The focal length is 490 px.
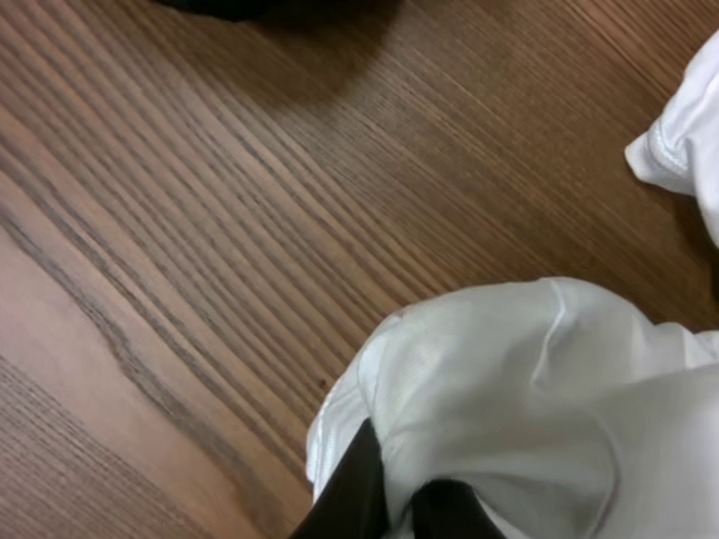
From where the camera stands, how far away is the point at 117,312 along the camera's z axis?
215 millimetres

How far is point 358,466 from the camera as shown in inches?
2.88

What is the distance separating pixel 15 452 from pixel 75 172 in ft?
0.400

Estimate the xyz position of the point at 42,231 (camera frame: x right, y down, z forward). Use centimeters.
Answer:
(-13.3, -1.6, 21.7)

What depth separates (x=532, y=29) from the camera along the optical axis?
0.664 ft

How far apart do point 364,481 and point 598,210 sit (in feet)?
0.580

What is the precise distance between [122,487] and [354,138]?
17.9 cm

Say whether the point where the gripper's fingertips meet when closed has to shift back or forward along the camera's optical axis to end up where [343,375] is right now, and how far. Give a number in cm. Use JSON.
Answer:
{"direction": "forward", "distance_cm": 11.3}

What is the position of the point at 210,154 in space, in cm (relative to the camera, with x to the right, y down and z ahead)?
(-6.2, -4.8, 21.2)

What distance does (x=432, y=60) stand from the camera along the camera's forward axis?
205 millimetres

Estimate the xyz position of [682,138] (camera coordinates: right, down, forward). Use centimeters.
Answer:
(12.8, -5.2, 18.1)

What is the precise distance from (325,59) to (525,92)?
0.086 m

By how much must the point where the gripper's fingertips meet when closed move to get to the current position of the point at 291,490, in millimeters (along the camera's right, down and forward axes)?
(-37, 61, 116)

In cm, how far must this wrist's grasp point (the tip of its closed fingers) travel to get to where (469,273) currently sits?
12.2

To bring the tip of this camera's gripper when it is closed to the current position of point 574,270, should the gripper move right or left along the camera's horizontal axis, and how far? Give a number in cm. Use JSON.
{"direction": "right", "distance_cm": 8.5}

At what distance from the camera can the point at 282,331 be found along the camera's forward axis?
0.211 metres

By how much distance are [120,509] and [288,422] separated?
0.267ft

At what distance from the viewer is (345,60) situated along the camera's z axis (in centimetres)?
20.8

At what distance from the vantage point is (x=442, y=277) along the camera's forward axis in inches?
8.11

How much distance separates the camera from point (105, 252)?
0.707 feet

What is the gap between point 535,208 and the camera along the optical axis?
0.666 feet

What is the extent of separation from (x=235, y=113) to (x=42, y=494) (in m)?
0.183
